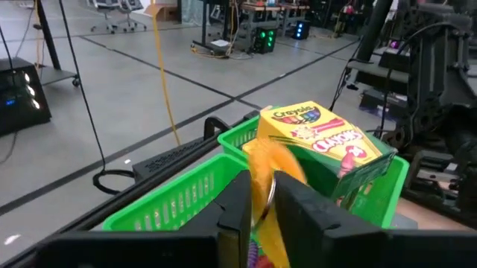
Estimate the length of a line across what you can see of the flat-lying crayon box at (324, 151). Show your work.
Actual span ≈ 10.8 cm
Edges: (261, 115), (372, 179)
Apparent span = sqrt((372 - 261)^2 + (179 - 115)^2) = 128 px
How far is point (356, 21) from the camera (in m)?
5.856
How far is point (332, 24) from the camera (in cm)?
590.2
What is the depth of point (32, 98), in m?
1.874
